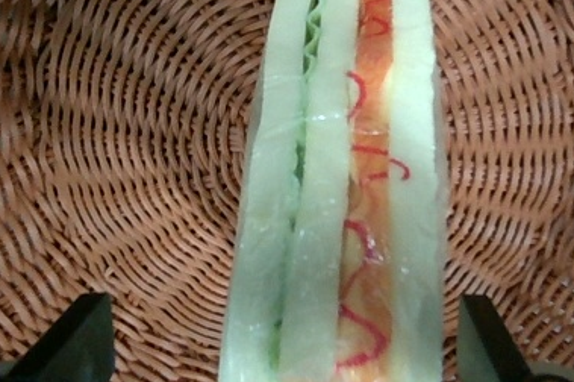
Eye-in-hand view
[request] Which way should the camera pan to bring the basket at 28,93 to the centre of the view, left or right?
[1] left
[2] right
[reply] 1
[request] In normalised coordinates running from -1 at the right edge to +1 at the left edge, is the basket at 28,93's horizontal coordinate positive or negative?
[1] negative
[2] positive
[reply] 2
